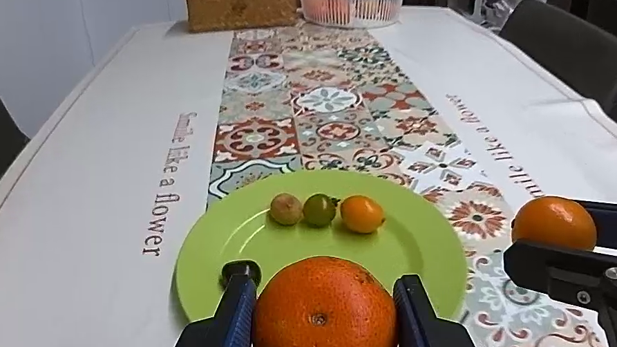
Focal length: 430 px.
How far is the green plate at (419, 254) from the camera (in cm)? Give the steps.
Actual size ~ 22.2 cm
Edges: (181, 246), (461, 243)
Size in pixels = sqrt((461 - 181)**2 + (246 - 243)**2) = 280 px
Distance = focal length * actual size / size in pixels = 430 * 22.2 / 280 = 34.1 cm
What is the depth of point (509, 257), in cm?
14.2
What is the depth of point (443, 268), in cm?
30.6
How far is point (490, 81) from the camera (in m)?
0.66
